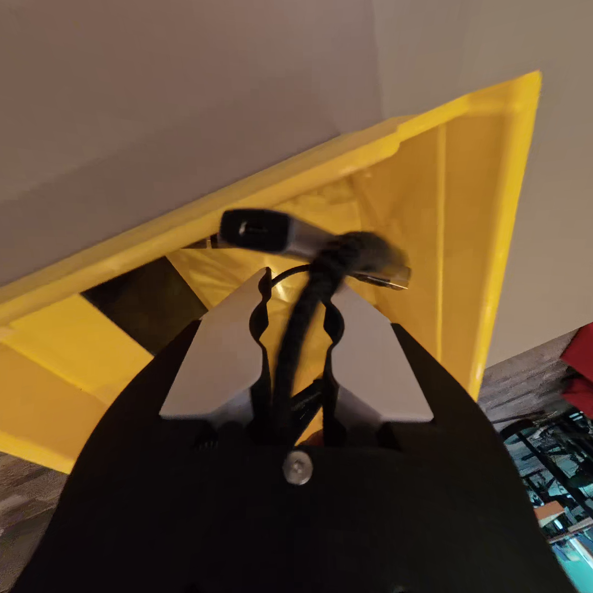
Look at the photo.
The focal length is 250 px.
Work out whether point x=314, y=131 or point x=210, y=281 is the more distant one.
Answer:
Farther: point x=210, y=281
Between point x=474, y=156 and point x=196, y=309, what's the distance? Answer in centimeters.
Answer:
16.5 cm or so.
What is the depth value of point x=76, y=442? Answer in centimeters.
Answer:
19.2 cm, roughly.
checking depth order, point x=516, y=370 or point x=474, y=156 nearer the camera?
Answer:
Closer: point x=474, y=156
Tell me the distance between the camera and point x=196, y=309. Answer in centimeters.
Answer:
Maybe 17.2 cm.
